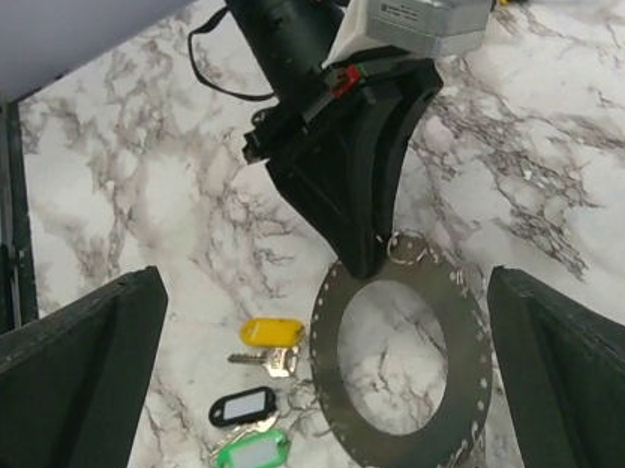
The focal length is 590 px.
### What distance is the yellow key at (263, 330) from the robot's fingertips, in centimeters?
27.6

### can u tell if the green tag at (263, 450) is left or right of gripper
left

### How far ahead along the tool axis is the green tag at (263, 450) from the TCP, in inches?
1.6

